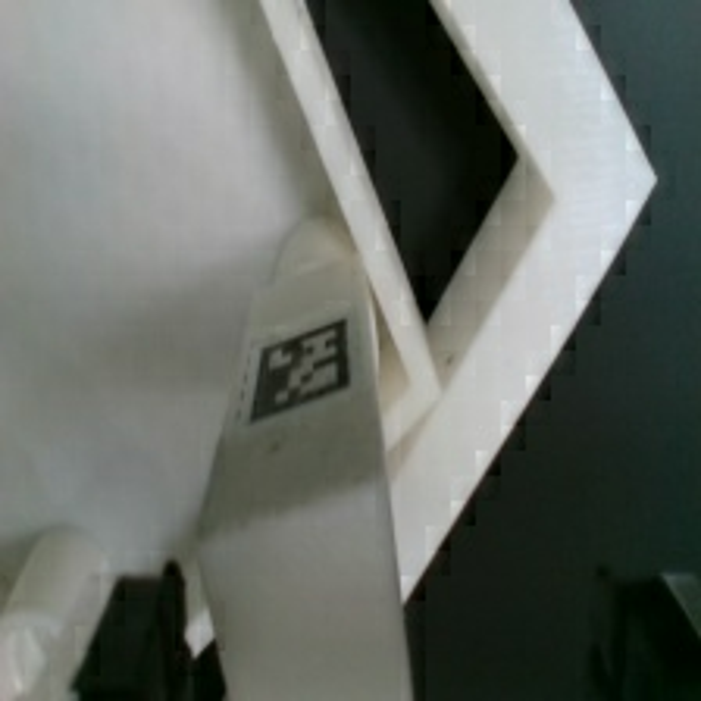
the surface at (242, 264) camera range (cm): 15.7
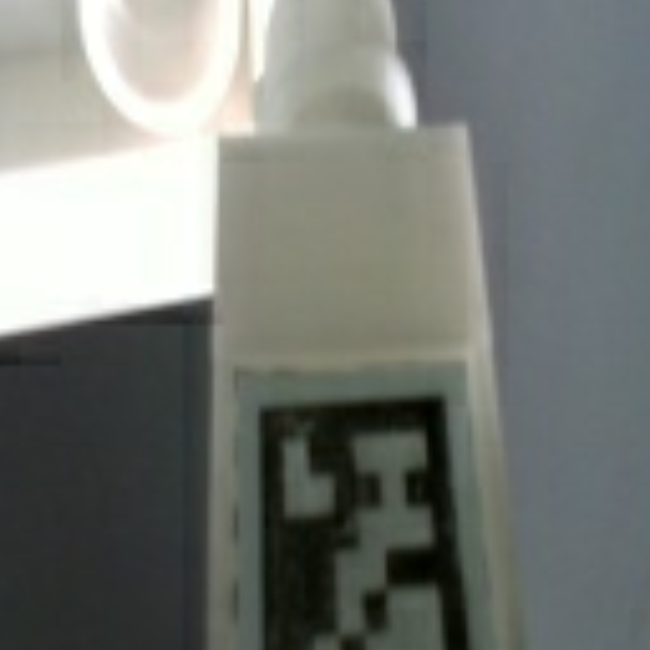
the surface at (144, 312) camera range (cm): 23.5
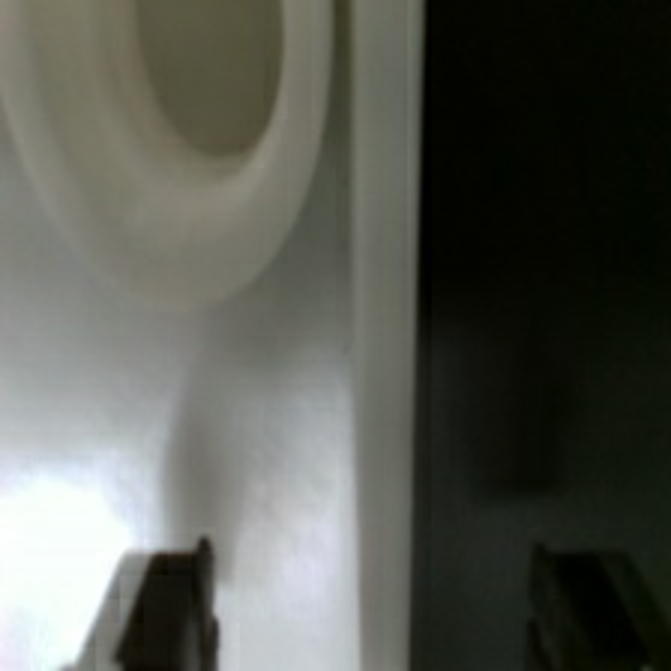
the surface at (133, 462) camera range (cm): 10.7
